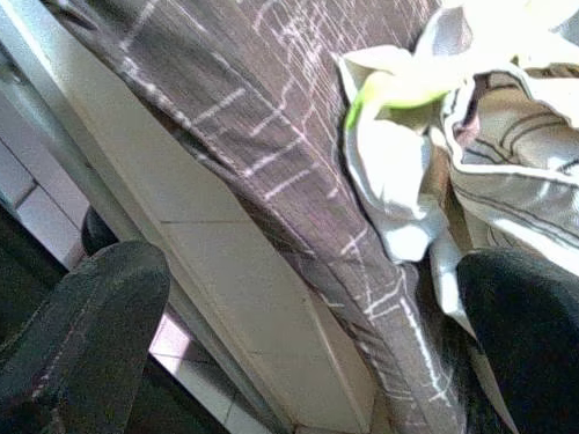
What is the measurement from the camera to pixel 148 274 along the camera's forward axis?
91 millimetres

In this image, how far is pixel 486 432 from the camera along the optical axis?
1.132 feet

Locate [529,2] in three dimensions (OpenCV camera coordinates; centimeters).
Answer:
(14.8, -13.2, 29.4)

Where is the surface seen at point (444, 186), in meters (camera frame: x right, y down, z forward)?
(0.075, -0.014, 0.232)

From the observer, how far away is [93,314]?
68 mm

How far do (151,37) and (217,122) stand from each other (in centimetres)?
4.0

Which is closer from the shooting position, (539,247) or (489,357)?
(489,357)

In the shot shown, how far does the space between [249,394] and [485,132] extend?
2.217 feet

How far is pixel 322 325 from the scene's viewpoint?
55.5 cm

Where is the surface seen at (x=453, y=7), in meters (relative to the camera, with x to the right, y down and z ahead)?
(0.094, -0.121, 0.275)

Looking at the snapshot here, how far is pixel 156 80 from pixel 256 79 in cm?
3.9

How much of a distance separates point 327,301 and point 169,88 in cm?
15.0

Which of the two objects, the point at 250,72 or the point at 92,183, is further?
the point at 92,183

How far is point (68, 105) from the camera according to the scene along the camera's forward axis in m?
0.39

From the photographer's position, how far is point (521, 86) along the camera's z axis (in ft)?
0.69

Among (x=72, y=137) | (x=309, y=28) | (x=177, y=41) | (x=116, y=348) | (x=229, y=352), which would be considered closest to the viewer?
(x=116, y=348)

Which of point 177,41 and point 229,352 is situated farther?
point 229,352

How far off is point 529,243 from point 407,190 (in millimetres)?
58

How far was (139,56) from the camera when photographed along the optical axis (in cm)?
17.2

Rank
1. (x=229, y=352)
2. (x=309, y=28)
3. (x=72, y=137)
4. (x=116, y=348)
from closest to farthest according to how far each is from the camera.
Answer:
1. (x=116, y=348)
2. (x=309, y=28)
3. (x=72, y=137)
4. (x=229, y=352)

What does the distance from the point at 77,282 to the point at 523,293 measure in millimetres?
75

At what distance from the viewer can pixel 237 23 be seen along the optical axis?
19.3 cm

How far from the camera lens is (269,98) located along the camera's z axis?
0.641 ft
